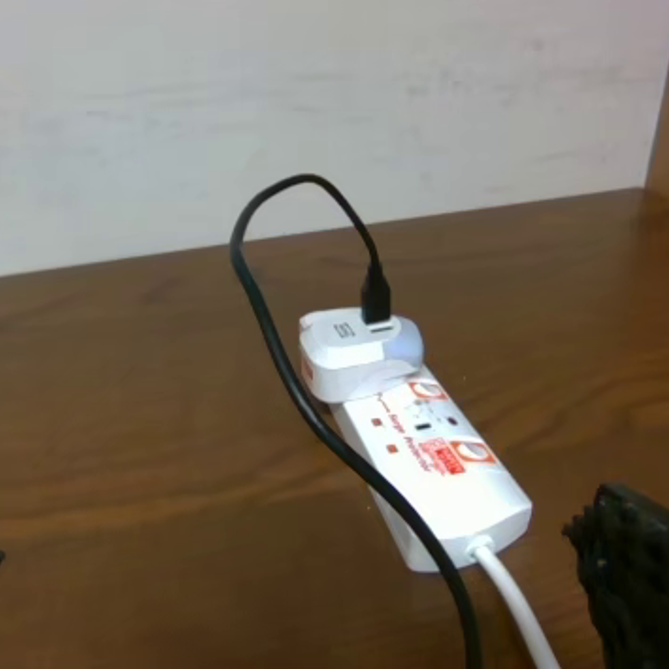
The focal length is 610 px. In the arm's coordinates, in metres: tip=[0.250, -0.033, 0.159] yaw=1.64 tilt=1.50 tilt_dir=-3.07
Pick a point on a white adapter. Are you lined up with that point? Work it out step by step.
White adapter: pixel (362, 357)
Where the gripper would land, going straight down: below the image
Offset right in the image ≈ 0.044 m
Offset up in the image ≈ 0.222 m
Image right, in the arm's axes = (cos(yaw), sin(yaw)) = (cos(1.64), sin(1.64)) = (-0.069, 0.998)
Image up, in the arm's axes = (-sin(yaw), cos(yaw)) = (-0.998, -0.069)
Move = offset right · image right + offset up · image up = 0.044 · (-0.069, 0.998) + 0.222 · (-0.998, -0.069) = (-0.225, 0.029) m
Target = tip + move = (0.250, -0.033) + (-0.225, 0.029) = (0.025, -0.004) m
Length of the move = √((-0.225)² + 0.029²) = 0.227 m
Lined up (within 0.02 m)? 0.227 ≥ 0.02, so no
